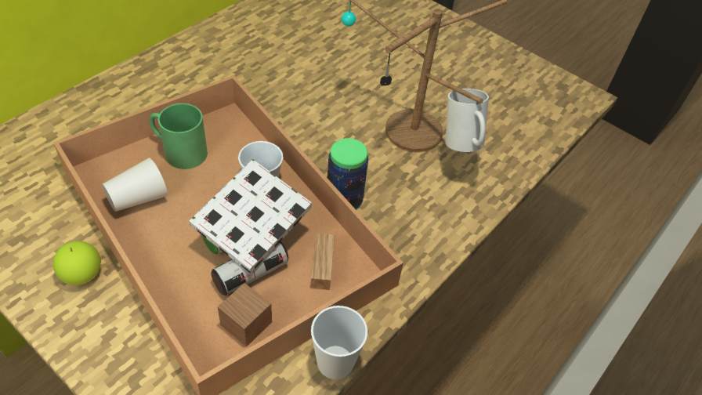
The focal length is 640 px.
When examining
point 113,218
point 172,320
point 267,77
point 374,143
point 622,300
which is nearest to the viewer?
point 622,300

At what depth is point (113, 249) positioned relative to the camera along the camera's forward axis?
1.169m

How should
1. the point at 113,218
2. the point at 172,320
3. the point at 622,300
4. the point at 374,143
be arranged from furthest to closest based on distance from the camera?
1. the point at 374,143
2. the point at 113,218
3. the point at 172,320
4. the point at 622,300

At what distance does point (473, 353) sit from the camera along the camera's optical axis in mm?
1931

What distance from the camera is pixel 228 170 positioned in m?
1.343

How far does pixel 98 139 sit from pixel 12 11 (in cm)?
29.2

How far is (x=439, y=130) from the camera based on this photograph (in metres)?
1.452

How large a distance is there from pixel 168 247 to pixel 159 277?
0.224 ft

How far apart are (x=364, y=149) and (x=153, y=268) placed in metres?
0.446

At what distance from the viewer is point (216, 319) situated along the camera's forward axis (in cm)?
111.8

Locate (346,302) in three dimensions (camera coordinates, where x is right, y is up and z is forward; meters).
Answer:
(-0.007, -0.180, 1.103)

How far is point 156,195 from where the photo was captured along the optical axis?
123.9cm

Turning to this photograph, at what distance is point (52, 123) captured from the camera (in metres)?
1.398

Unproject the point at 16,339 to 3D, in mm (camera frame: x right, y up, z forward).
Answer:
(-936, -397, 1801)

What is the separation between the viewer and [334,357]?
3.217 feet

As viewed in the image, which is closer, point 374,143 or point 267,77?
point 374,143

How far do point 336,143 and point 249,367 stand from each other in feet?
1.445

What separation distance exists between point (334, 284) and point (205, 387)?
302 millimetres

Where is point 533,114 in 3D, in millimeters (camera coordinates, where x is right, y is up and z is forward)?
(433, 198, 1533)

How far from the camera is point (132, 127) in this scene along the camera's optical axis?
134.5 centimetres

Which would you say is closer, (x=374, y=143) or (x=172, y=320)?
(x=172, y=320)

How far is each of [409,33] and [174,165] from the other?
0.549 metres
